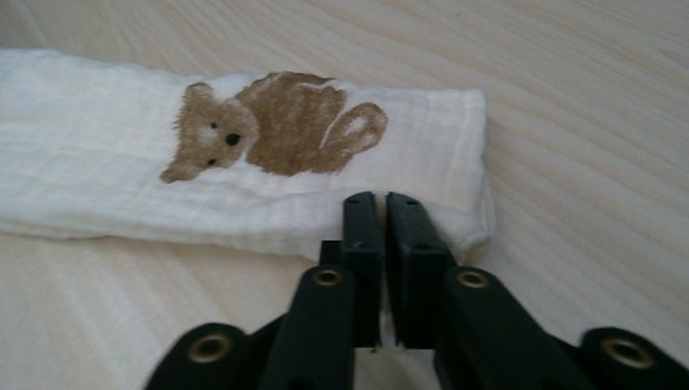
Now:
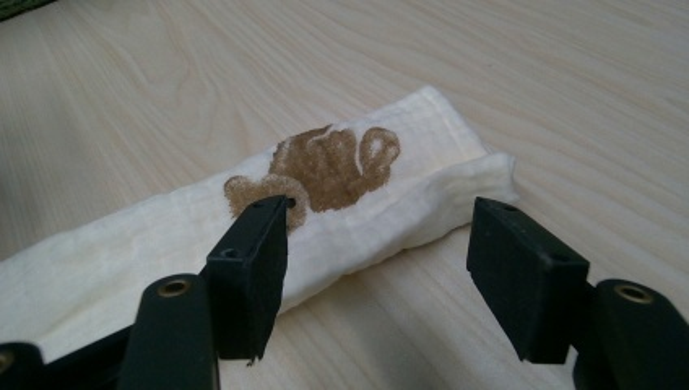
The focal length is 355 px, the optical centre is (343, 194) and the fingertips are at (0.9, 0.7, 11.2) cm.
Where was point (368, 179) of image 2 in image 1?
[321, 157]
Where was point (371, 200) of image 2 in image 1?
[305, 181]
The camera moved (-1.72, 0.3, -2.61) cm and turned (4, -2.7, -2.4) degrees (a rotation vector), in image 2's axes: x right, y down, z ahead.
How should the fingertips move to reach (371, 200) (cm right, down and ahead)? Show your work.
Same point in image 1: (305, 181)
Lens distortion: small
Without the rotation = (305, 181) rotated by (-4, 2.7, 2.4) degrees = (322, 205)
Shift in x = 322 - 371 = -49 px
Pixels from centre = 322 - 343 = -21 px
Depth = (focal length * move right - pixels from centre * move ahead) / shift = (355 * (-1.72) - (-21) * (-2.61)) / (-49) = (-610.6 - 54.81) / (-49) = -665.41 / (-49) = 13.6 cm
Right of the camera = (x - centre x) * depth / focal length = (371 - 343) * 13.6 / 355 = 1.1 cm
Down from the camera = (y - centre y) * depth / focal length = (200 - 194) * 13.6 / 355 = 0.2 cm
From the fingertips = (right, down, depth) - fingertips = (1.1, 0.2, 13.6) - (0.9, 0.7, 11.2) = (0.2, -0.5, 2.4) cm
Between the fingers? no
